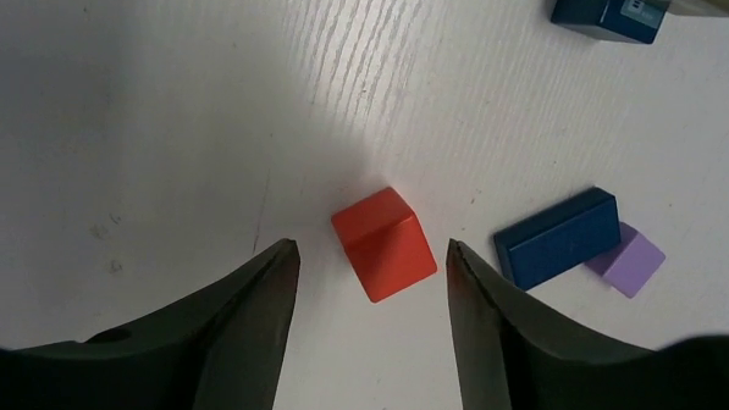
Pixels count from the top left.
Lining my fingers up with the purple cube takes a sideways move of 128 mm to the right.
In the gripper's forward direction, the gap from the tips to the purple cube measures 47 mm.
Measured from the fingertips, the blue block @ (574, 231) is 120 mm away.
